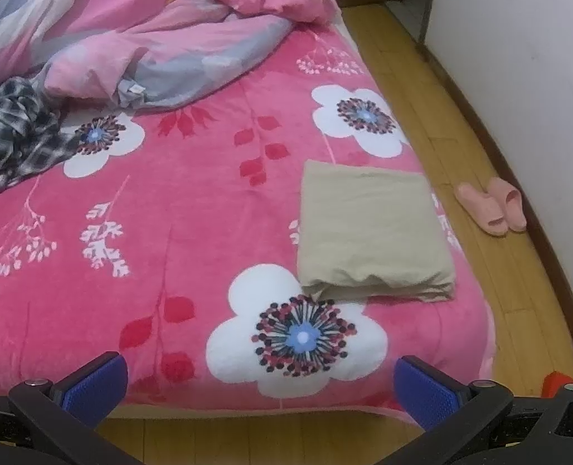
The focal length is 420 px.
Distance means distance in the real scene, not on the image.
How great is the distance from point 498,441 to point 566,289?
1324 millimetres

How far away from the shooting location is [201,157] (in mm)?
755

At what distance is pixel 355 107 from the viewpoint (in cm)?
86.6

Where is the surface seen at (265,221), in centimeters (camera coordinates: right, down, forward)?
(-3.4, -1.8, 65.9)

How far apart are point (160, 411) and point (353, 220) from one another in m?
0.415

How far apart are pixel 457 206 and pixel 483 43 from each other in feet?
2.439

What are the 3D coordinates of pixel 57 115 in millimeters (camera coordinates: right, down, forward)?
(-512, -275, 818)

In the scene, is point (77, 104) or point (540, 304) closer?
point (77, 104)

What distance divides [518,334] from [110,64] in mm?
1261

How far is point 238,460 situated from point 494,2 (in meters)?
1.771

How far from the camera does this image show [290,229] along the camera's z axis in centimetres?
64.7

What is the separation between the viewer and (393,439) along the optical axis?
0.888 m

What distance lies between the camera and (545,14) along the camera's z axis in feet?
3.397

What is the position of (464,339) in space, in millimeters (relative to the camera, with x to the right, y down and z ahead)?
(257, 150, 547)

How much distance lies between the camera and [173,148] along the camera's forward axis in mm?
770

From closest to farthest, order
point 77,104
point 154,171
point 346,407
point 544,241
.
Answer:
1. point 346,407
2. point 154,171
3. point 77,104
4. point 544,241

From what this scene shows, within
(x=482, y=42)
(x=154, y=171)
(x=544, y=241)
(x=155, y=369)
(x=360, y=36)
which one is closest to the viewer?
(x=155, y=369)

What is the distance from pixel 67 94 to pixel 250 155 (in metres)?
0.427

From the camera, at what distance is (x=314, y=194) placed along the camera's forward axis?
0.641 meters

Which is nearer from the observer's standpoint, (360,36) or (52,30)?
(52,30)

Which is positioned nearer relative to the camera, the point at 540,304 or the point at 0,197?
the point at 0,197

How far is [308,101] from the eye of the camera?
0.873 meters

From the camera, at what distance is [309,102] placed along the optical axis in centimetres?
87.0
